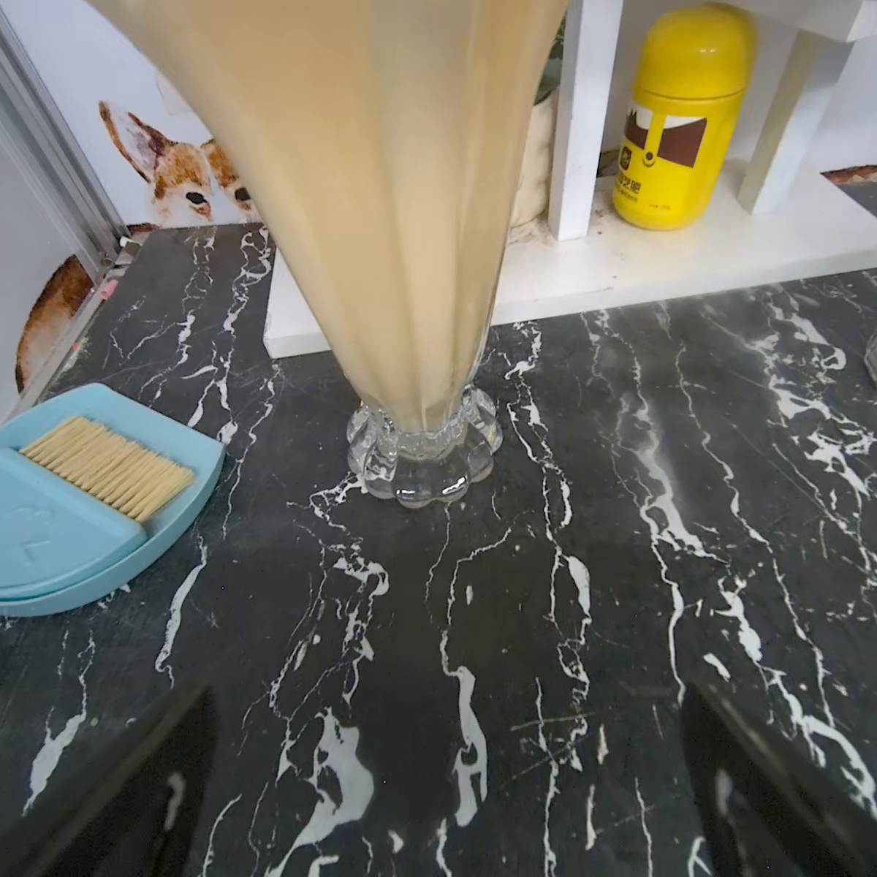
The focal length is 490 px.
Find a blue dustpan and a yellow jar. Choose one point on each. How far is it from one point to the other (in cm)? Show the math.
Blue dustpan: pixel (12, 546), depth ≈ 24.1 cm
Yellow jar: pixel (699, 47), depth ≈ 29.9 cm
Offset across the image ≈ 45.7 cm
Depth offset = 29.9 - 24.1 = 5.8 cm
Distance = sqrt(offset across the image^2 + depth offset^2) = sqrt(45.7^2 + 5.8^2) = 46.1 cm
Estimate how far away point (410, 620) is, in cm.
23.0
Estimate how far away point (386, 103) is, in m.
0.115
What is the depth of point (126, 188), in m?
0.475
